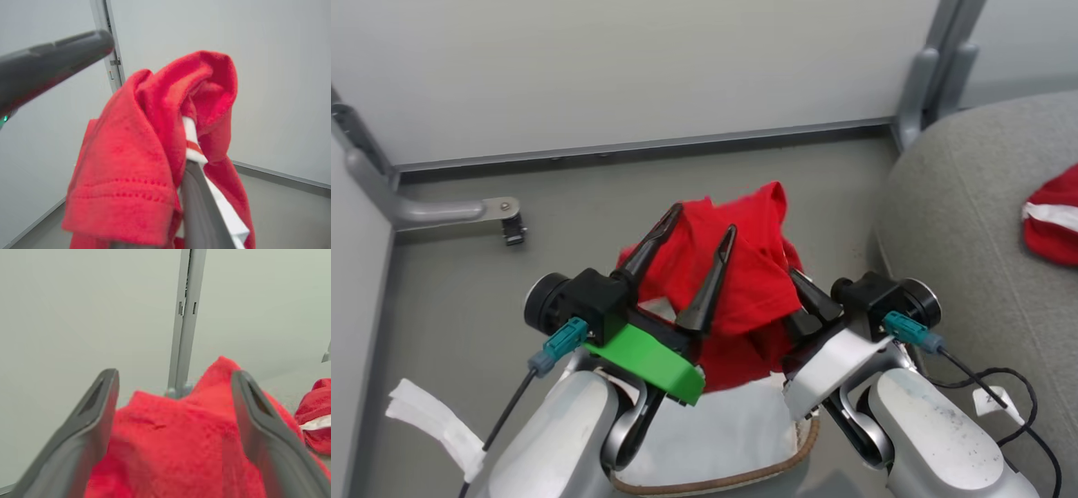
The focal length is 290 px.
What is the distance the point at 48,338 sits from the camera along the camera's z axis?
0.589m

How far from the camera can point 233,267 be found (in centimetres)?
81.7

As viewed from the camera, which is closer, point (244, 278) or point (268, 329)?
point (244, 278)

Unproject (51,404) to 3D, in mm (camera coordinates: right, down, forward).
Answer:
(-261, 69, 649)

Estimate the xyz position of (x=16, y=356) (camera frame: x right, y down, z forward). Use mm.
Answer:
(-298, -36, 563)

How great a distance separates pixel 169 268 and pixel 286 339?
66.8cm

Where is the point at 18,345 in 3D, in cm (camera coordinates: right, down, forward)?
(-29.3, -5.5, 55.9)

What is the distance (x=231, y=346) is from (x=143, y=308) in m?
0.386

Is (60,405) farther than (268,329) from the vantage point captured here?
No

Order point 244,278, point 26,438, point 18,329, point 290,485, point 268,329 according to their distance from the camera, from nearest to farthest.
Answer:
point 290,485
point 18,329
point 26,438
point 244,278
point 268,329

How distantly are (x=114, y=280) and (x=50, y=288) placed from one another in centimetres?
14.1

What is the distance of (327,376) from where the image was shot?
0.736 metres

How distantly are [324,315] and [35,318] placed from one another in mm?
1205

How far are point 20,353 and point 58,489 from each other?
572 mm

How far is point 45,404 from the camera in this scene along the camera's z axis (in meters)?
0.641

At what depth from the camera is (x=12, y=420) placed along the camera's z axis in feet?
2.005

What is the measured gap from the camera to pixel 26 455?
65.9 cm

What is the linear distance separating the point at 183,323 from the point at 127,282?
22.0 cm

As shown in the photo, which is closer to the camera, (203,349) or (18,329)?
(18,329)

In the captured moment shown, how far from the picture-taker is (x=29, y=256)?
1.652 feet

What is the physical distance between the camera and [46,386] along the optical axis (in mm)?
627

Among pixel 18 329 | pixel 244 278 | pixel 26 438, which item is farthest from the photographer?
pixel 244 278

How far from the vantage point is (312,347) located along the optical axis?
130.9cm
